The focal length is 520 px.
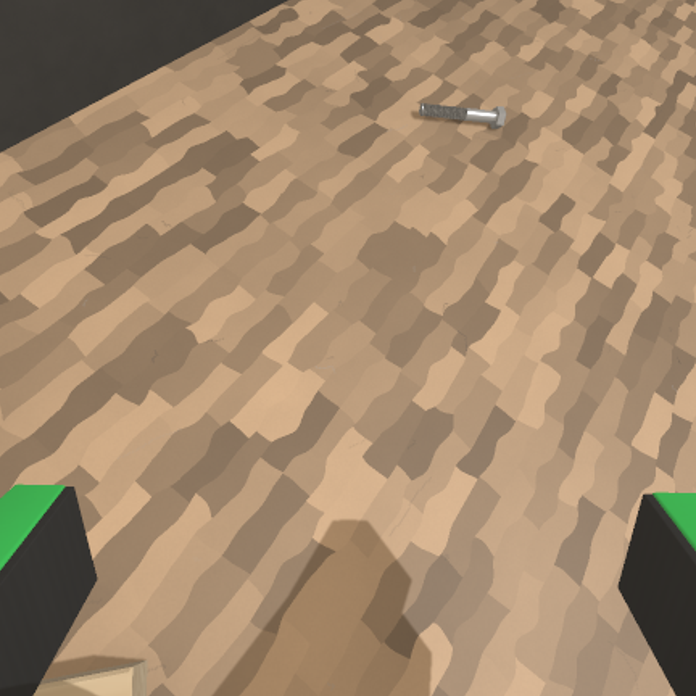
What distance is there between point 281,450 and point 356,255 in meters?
0.084

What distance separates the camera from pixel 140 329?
0.575 ft

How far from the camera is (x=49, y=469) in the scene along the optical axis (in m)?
0.151

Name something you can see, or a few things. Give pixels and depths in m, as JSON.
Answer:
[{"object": "bolt", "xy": [466, 115], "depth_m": 0.251}]

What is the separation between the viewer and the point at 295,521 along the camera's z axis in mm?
157

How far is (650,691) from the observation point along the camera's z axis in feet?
0.508

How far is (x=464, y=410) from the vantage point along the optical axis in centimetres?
18.4

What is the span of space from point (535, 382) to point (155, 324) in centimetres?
13.9

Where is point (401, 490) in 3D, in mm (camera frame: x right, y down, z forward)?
(17, 45, 168)

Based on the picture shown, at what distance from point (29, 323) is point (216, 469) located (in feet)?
0.258

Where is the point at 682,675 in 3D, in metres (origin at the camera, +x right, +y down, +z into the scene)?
(0.052, 0.051, 0.083)

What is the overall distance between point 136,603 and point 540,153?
0.254 m

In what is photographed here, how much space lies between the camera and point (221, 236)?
7.82 inches

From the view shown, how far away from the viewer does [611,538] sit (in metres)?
0.173

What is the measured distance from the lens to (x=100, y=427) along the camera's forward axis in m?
0.159
